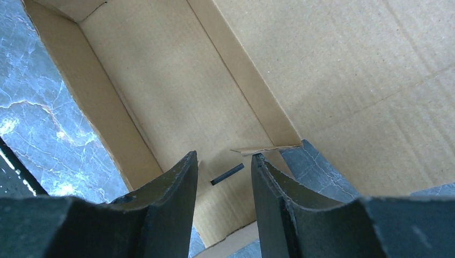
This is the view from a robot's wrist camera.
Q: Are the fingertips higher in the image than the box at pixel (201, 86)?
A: No.
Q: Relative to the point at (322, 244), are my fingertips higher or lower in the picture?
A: Higher.
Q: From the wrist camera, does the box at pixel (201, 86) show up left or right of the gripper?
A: left
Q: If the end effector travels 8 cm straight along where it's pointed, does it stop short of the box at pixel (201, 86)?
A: No.
